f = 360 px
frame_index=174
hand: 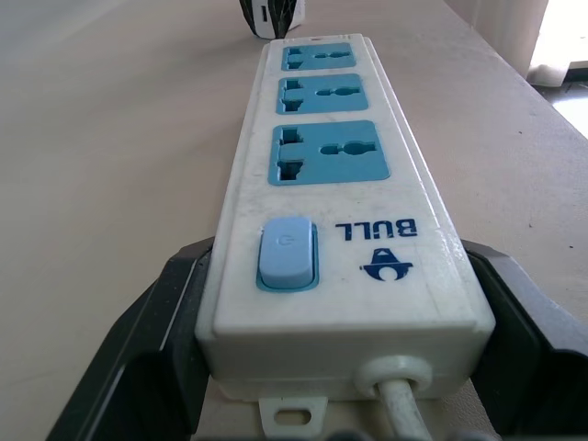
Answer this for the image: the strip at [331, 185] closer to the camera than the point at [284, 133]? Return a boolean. true
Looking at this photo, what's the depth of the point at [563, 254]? The point at [563, 254] sits about 0.111 meters away.
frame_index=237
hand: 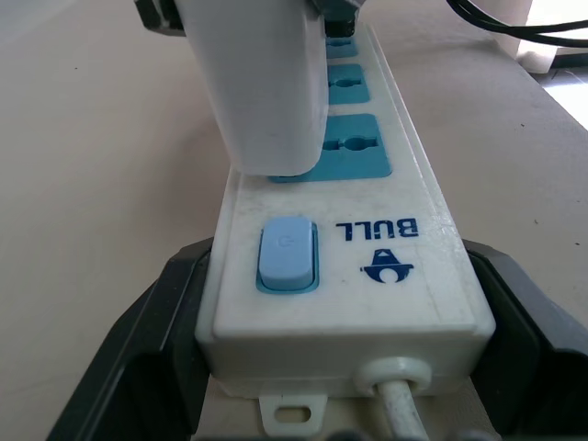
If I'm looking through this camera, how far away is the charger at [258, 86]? I'd say 0.065 meters.
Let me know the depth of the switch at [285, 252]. Maybe 0.072 meters.
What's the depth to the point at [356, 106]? Somewhere near 0.117 meters.
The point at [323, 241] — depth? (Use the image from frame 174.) 0.078 meters.
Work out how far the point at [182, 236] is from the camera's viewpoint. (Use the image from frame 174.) I'd estimate 0.128 meters.
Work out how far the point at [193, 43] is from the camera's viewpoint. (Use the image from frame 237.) Maybe 0.061 meters.
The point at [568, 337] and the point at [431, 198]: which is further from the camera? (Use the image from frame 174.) The point at [431, 198] is more distant.
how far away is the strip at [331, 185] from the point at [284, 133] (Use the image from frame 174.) Looks like 0.034 meters.
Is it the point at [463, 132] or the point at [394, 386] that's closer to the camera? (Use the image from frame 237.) The point at [394, 386], I think.
